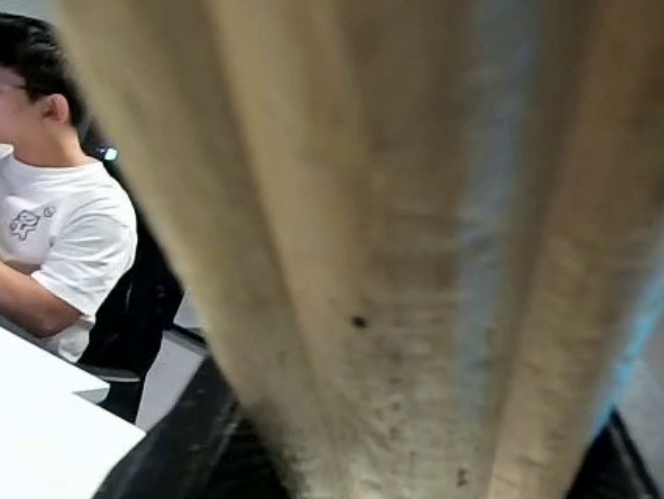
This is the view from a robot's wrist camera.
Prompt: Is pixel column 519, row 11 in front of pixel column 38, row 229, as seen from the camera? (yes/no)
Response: yes

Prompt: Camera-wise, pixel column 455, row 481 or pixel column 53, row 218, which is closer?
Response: pixel column 455, row 481

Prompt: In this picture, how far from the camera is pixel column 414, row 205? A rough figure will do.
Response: 4 cm

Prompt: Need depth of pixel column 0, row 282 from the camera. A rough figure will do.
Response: 104 cm

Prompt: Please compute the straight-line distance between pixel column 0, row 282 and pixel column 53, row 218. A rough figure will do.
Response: 17 cm

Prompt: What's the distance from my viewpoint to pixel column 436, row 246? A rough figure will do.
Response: 4 cm

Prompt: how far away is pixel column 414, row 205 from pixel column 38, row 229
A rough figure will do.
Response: 125 cm

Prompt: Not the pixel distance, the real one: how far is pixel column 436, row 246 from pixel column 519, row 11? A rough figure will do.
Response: 2 cm

